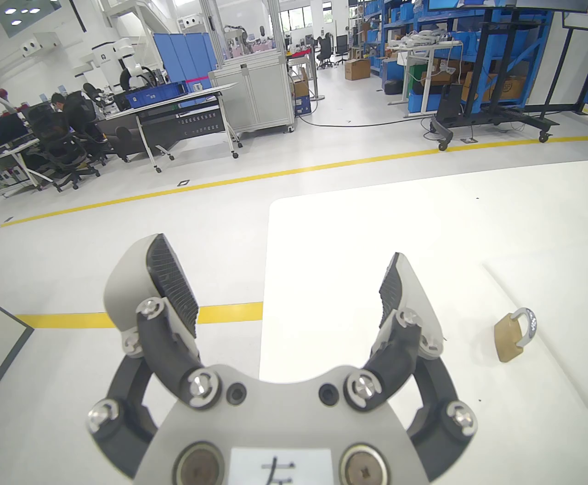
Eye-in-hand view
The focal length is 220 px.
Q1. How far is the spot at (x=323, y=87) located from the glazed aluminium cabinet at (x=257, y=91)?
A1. about 2.80 m

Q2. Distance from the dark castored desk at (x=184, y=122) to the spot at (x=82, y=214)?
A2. about 1.44 m

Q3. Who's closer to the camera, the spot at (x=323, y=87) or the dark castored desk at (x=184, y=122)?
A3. the dark castored desk at (x=184, y=122)

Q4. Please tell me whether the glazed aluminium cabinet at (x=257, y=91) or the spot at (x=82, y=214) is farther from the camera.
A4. the glazed aluminium cabinet at (x=257, y=91)

